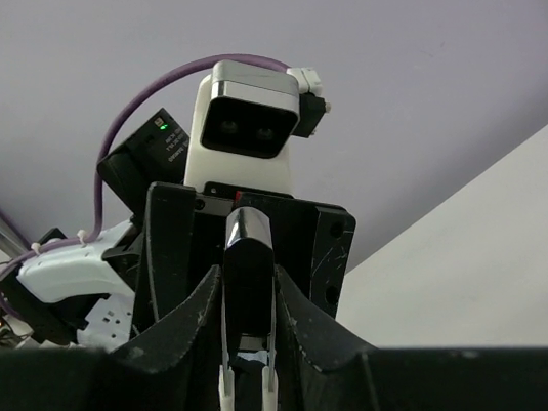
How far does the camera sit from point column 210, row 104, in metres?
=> 0.178 meters
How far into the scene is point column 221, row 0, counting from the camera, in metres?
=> 0.644 meters
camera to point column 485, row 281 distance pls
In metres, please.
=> 0.554 meters
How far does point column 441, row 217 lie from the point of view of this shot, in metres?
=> 0.714 meters
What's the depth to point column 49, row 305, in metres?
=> 0.455 meters
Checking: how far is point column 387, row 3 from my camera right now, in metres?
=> 0.671 meters
